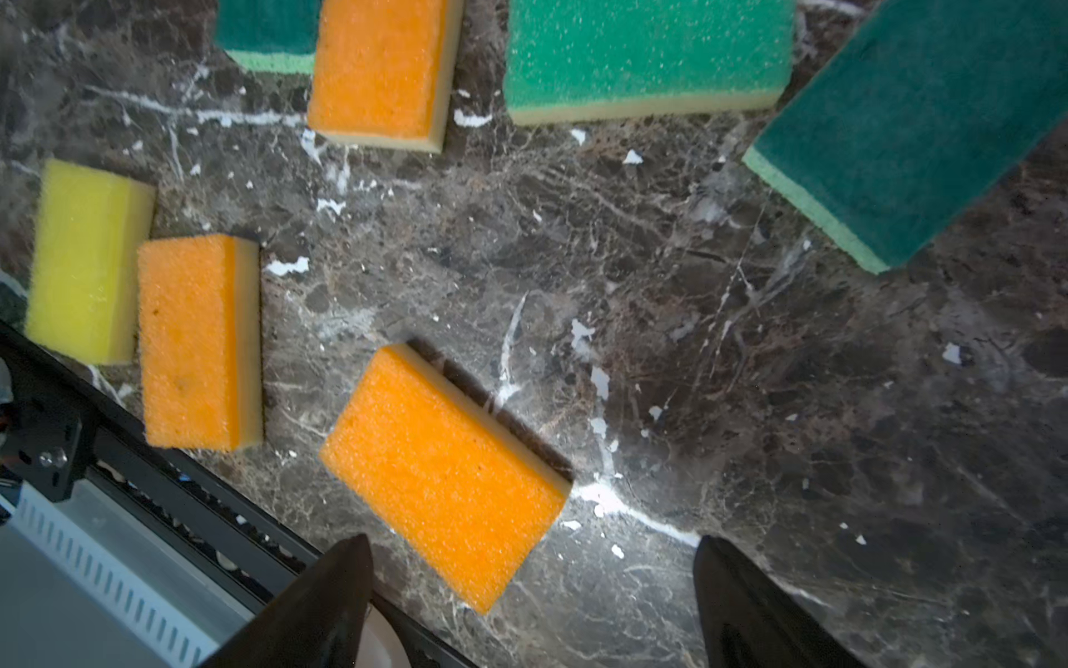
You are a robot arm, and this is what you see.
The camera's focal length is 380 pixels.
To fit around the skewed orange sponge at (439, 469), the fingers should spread 71 mm.
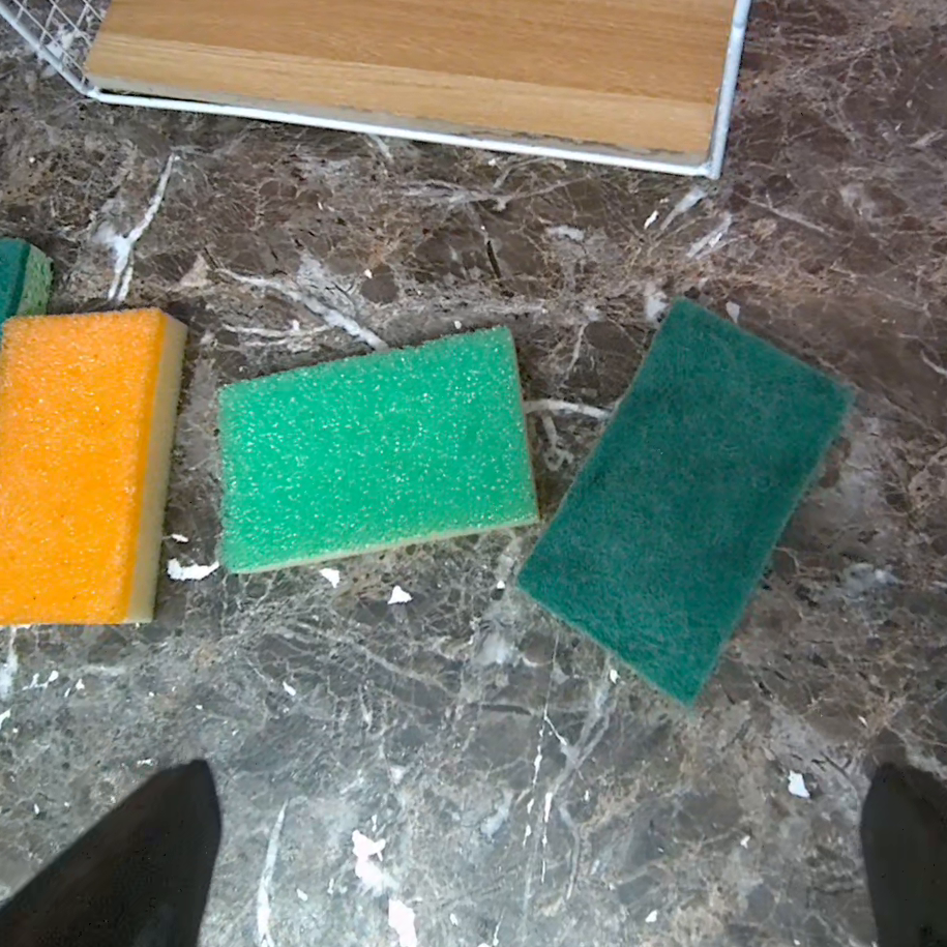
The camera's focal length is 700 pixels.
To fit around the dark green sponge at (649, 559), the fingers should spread 66 mm.
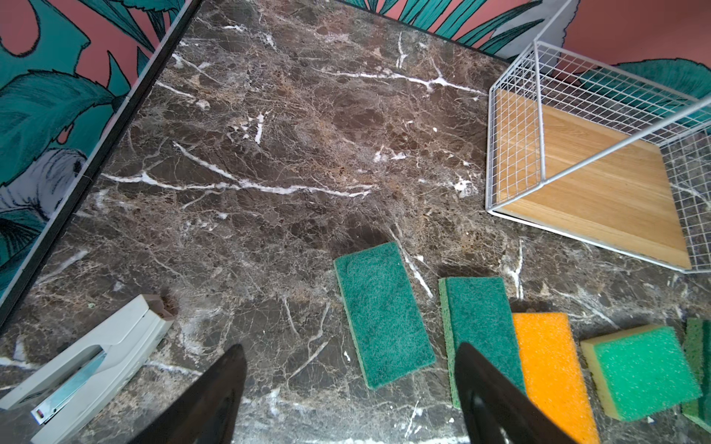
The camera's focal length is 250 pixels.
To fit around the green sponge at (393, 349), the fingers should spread 70 mm.
